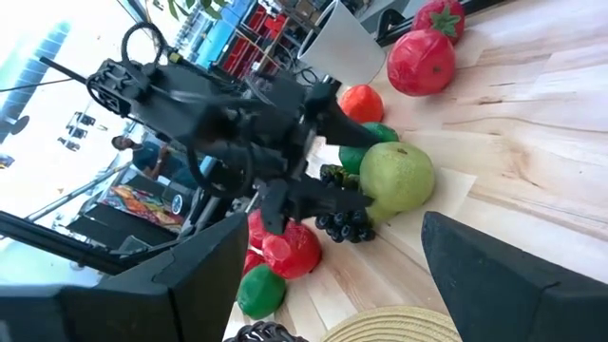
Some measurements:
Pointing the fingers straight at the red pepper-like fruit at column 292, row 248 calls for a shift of 0.03 metres left and 0.18 metres down.
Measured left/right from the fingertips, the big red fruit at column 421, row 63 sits 0.12 metres right.
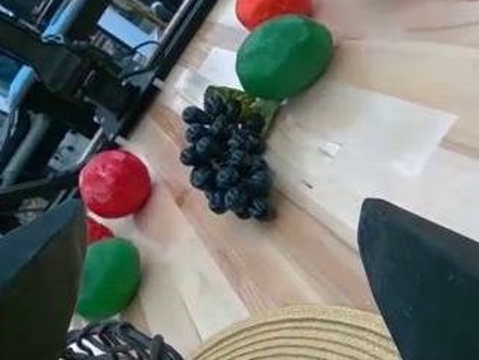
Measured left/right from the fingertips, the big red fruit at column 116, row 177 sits 0.08 metres left.
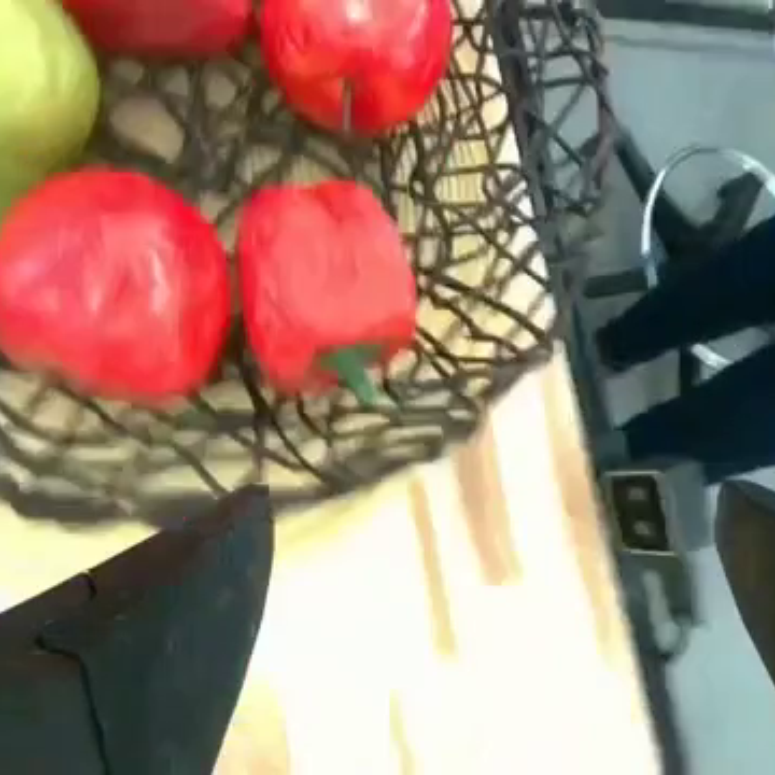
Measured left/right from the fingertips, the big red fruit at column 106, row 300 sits 0.12 metres left.
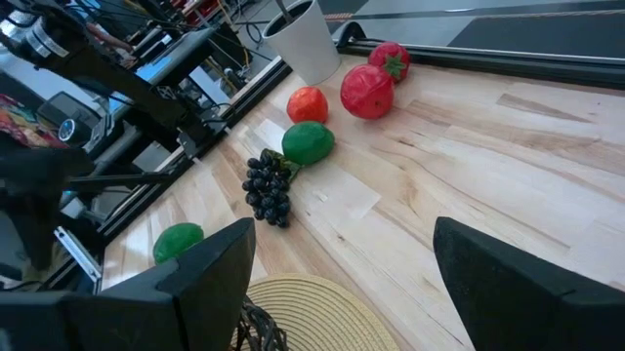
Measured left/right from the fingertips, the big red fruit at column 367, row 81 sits 0.06 metres right.
